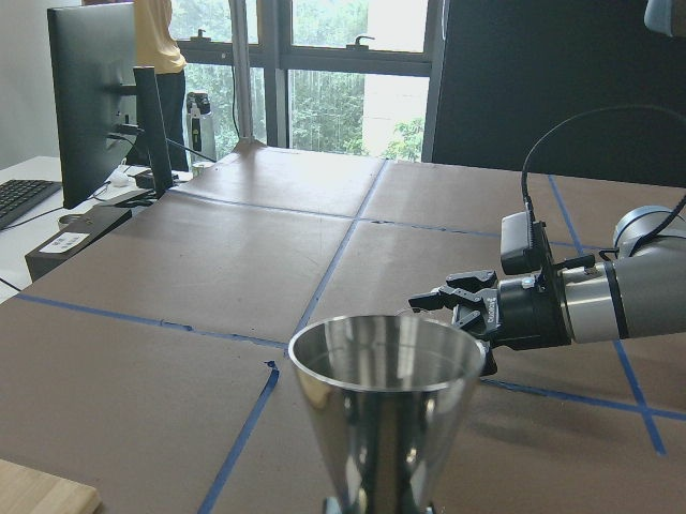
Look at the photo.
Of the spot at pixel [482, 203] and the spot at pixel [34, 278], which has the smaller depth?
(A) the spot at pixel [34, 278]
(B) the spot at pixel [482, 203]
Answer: (A)
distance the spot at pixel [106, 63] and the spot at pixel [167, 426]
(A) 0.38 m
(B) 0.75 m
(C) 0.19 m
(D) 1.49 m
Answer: (B)
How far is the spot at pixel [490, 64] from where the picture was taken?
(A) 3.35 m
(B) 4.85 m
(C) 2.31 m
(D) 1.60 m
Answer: (D)
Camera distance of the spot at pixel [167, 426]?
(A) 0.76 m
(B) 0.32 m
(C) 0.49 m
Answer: (C)
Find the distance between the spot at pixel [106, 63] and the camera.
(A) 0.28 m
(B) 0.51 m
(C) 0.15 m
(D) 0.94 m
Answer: (D)
